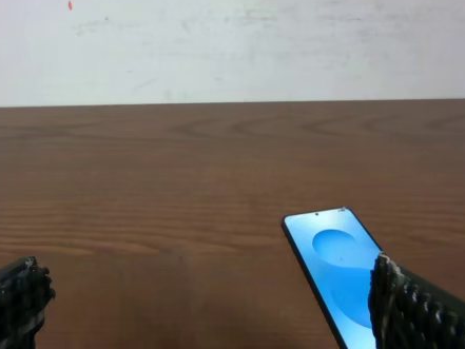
Prompt: left or right to line up w/ the phone? Reply in plain English.
Response: In this image, the phone sits on the gripper's right.

Prompt: How far to go forward till I'm level with the phone? Answer in mm. Reply in plain English.
Response: Looking down the gripper's axis, the fingertips are behind the phone by 173 mm.

